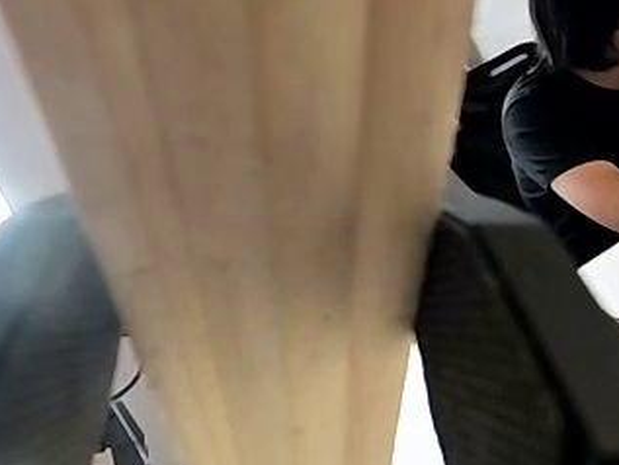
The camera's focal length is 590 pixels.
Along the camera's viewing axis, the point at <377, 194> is 3 inches out.
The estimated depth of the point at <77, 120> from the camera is 2 inches.
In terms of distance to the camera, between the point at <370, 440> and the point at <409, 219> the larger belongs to the point at <370, 440>.
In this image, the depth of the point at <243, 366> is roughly 4 inches.
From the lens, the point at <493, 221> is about 3 inches away.
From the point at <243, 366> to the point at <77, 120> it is 2 inches.
